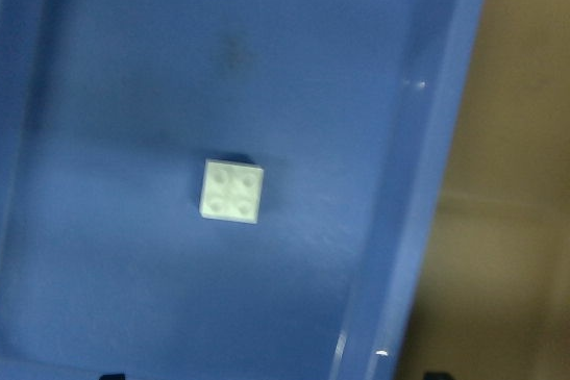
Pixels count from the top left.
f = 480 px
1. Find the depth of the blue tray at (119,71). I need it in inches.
~11.2 inches.
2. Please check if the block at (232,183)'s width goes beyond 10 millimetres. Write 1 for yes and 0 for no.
1
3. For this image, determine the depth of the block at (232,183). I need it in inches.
~10.8 inches.
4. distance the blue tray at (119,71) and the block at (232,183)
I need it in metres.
~0.095 metres.
